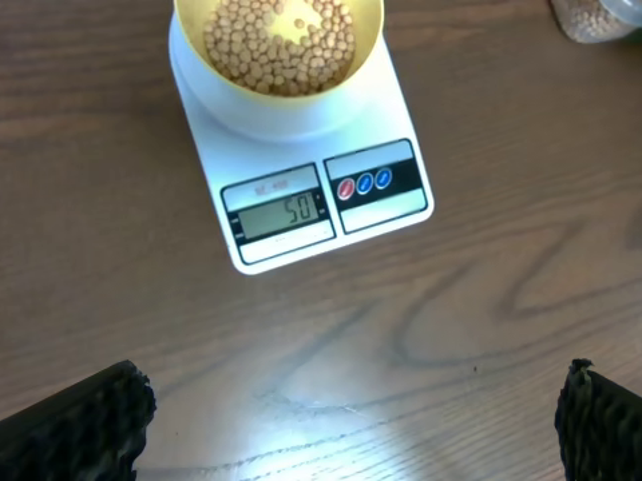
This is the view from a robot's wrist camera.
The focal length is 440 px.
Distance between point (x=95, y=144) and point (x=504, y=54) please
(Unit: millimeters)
roughly 329 mm
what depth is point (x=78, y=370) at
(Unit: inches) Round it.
I'd say 12 in.
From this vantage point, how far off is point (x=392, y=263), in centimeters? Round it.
33 cm or so.
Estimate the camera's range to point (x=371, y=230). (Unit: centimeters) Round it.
Around 31 cm.
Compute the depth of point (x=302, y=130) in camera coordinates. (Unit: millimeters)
Depth: 286 mm.
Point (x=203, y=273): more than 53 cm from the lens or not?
no
